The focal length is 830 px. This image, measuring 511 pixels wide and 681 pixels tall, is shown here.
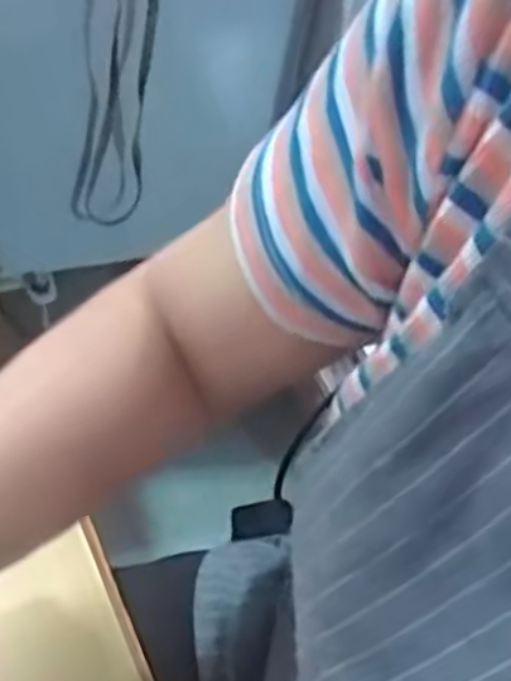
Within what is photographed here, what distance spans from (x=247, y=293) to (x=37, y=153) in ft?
2.271

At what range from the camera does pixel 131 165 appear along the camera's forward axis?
3.388 feet

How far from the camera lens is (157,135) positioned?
102.5 cm

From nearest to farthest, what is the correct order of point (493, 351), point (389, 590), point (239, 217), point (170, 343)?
point (493, 351), point (389, 590), point (239, 217), point (170, 343)

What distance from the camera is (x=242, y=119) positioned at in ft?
3.632

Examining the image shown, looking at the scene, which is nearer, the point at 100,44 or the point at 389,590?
the point at 389,590

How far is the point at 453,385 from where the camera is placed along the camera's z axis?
0.799 feet

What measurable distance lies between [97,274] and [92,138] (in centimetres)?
24.2

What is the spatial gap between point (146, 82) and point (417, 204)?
0.755 meters

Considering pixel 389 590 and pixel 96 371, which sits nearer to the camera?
pixel 389 590

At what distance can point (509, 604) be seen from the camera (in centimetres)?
24.1

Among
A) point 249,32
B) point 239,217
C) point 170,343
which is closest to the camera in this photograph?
point 239,217

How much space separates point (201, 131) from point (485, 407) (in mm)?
887

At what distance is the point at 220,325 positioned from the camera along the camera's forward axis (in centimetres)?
36.8

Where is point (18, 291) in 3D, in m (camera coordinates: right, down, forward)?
(-0.327, -0.065, 1.123)

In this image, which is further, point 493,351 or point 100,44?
point 100,44

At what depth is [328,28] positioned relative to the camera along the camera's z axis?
3.339 ft

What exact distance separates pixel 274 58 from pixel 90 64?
0.802ft

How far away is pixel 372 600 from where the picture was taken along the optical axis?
269 millimetres

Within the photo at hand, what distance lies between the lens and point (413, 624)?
0.261 m

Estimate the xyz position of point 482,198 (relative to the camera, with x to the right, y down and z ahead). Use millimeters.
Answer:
(61, -38, 245)

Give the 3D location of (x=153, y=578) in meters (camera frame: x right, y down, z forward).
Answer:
(-0.068, 0.159, 0.532)

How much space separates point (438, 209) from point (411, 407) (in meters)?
0.058
